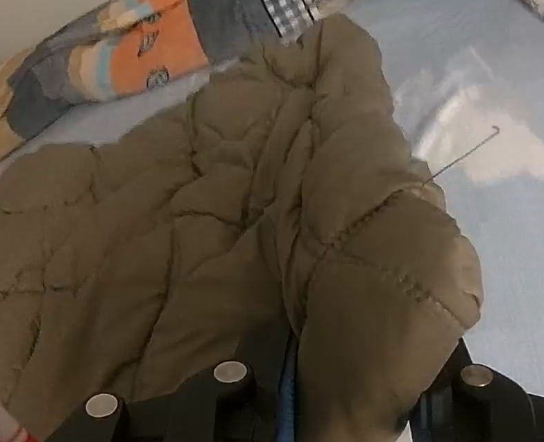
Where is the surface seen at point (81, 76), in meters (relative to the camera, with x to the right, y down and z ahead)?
(-0.349, -0.243, 0.677)

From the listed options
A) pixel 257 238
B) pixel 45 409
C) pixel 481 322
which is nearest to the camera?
pixel 257 238

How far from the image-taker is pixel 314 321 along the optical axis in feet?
0.301

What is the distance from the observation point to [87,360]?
166 millimetres

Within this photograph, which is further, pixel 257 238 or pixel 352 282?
pixel 257 238

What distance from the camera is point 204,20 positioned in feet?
2.036

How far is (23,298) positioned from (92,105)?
65.2 cm

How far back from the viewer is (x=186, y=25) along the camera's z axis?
62.9cm

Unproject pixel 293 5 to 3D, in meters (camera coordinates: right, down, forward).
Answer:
(0.024, -0.333, 0.603)

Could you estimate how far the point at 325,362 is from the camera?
3.40 inches

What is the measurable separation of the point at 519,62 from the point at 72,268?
477mm

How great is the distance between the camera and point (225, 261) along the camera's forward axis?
147 mm

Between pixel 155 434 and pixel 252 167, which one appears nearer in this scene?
pixel 155 434

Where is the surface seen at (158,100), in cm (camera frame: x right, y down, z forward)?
(-18.6, -18.5, 64.7)

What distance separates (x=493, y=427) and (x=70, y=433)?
74 millimetres

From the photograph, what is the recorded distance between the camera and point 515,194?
0.295 m

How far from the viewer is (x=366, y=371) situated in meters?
0.078

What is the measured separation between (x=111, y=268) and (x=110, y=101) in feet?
2.084

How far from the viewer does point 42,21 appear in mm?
1025

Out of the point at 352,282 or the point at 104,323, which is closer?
the point at 352,282

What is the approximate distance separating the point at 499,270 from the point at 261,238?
201 mm

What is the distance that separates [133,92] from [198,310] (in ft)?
2.048

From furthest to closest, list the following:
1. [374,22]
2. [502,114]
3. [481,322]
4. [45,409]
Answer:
1. [374,22]
2. [502,114]
3. [481,322]
4. [45,409]
